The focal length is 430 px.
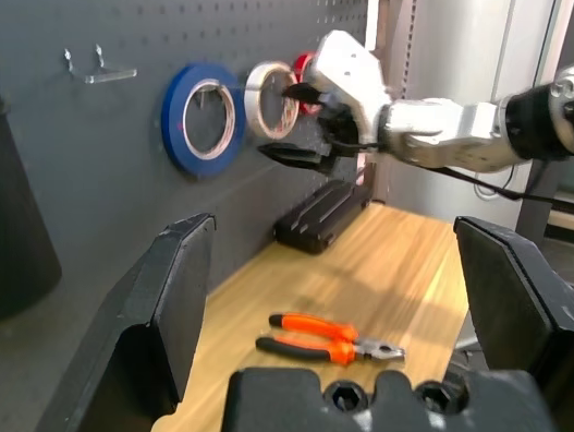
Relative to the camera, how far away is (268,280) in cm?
56.8

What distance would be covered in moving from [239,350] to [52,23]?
1.114 ft

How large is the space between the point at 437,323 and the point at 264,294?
21.1 centimetres

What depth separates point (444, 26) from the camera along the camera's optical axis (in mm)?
885

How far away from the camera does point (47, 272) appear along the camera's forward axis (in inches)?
9.39

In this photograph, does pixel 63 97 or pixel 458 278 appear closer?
pixel 63 97

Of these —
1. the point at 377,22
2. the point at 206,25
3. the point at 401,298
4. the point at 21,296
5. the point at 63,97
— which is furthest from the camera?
the point at 377,22

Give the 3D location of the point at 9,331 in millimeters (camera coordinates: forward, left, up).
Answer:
(339, 211, -88)

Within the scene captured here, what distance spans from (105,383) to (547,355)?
79 mm

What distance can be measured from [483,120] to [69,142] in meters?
0.343

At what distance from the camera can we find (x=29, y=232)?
0.226 meters

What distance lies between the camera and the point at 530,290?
0.086 meters

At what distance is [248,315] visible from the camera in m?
0.511

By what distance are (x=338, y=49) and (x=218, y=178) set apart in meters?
0.209

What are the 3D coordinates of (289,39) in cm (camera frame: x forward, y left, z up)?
(56.1, -0.3, 23.1)

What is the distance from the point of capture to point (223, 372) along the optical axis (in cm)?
44.0

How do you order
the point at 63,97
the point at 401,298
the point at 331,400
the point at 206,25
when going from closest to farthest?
the point at 331,400 → the point at 63,97 → the point at 206,25 → the point at 401,298

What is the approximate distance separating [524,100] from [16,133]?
0.391 metres

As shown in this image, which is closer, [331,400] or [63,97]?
[331,400]

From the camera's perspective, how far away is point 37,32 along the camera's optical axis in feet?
0.993

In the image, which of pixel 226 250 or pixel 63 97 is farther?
pixel 226 250

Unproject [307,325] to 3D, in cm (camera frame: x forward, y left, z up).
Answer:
(48.1, -2.3, -12.1)

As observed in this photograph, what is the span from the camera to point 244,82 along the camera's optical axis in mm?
504
